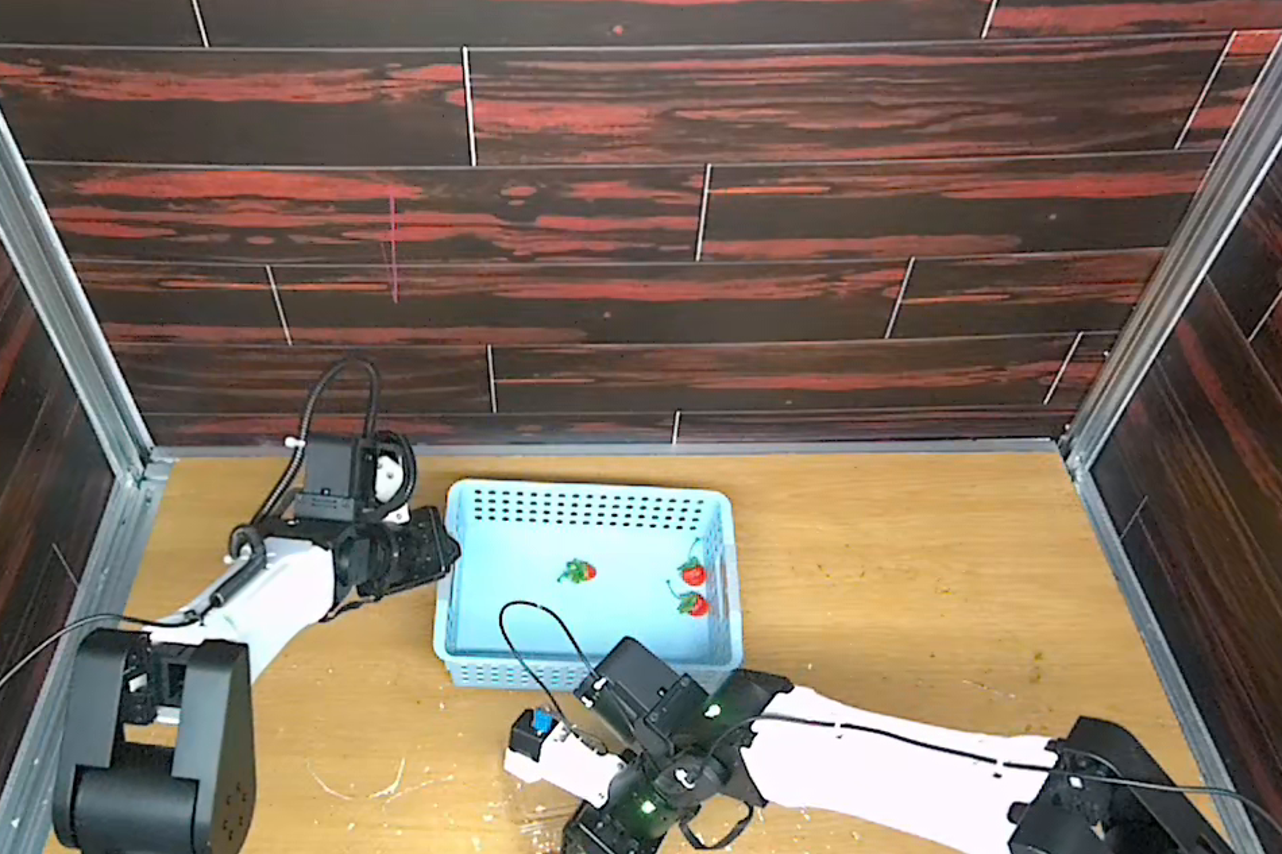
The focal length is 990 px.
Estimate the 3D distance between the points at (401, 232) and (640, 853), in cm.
65.0
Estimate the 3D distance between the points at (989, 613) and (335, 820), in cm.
72.6
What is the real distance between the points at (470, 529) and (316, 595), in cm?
38.8
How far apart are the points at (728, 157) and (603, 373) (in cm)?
29.7
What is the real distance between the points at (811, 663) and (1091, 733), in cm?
53.1
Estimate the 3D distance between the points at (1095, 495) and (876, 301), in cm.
42.3
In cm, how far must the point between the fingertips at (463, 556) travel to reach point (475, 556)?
8.1
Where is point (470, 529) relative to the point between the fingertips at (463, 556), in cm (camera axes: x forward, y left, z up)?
8.6, 0.1, 2.9
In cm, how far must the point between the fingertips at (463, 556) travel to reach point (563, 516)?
13.2
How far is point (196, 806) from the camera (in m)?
0.531
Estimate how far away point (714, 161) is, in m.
0.950
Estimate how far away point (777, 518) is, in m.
1.149
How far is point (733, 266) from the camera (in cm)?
103.6
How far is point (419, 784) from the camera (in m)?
0.949
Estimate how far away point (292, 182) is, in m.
0.972
